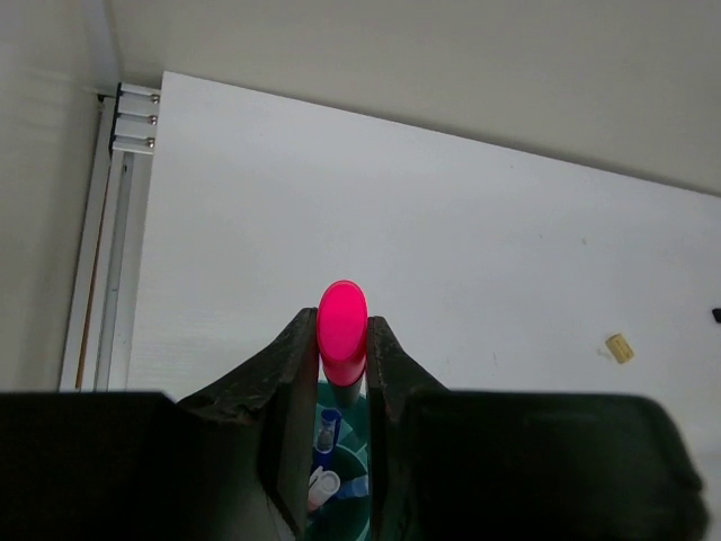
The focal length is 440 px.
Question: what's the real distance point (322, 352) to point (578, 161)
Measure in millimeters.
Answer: ~712 mm

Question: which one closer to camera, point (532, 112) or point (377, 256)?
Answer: point (377, 256)

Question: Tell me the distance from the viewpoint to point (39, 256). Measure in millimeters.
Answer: ~374 mm

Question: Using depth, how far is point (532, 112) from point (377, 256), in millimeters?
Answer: ~308 mm

